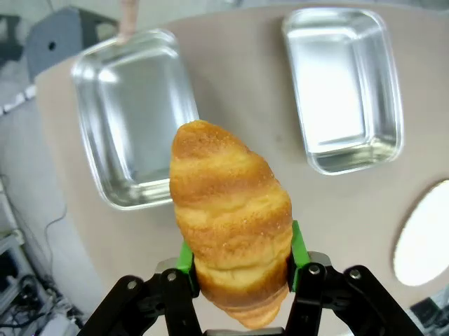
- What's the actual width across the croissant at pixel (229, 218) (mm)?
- roughly 55 millimetres
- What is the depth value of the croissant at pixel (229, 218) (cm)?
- roughly 11.2 centimetres
